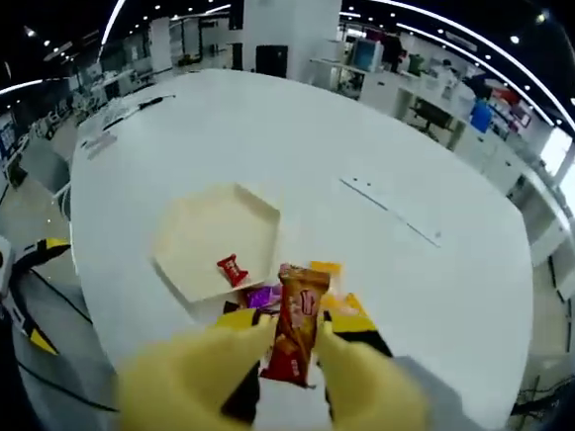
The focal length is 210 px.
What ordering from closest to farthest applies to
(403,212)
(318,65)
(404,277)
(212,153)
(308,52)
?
(404,277) → (403,212) → (212,153) → (308,52) → (318,65)

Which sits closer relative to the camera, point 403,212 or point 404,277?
point 404,277

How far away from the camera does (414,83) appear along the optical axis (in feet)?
5.88

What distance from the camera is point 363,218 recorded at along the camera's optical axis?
1.247 ft

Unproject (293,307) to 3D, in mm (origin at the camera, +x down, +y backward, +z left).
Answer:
(57, -118, -3)

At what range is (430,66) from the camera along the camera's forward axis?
3.33 metres

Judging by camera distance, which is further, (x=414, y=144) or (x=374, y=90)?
(x=374, y=90)

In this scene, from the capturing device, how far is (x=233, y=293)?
272mm

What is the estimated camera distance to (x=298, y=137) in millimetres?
559

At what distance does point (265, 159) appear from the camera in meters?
0.48

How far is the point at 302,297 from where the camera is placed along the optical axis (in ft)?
0.39

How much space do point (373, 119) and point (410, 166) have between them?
325 millimetres

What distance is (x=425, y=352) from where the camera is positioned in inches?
8.47

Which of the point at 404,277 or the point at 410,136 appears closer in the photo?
the point at 404,277

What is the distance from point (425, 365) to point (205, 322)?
33.4cm

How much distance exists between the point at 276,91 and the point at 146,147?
2.096 feet

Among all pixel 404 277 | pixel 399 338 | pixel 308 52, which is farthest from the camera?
pixel 308 52

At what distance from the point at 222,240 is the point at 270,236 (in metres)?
0.08

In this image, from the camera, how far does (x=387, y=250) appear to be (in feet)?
1.10

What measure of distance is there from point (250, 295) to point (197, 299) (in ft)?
0.23

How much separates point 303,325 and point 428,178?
0.58m

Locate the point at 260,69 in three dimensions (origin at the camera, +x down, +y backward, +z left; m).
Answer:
(-1.917, -2.231, 0.361)

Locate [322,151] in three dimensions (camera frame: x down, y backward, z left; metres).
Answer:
(-0.167, -0.521, -0.090)
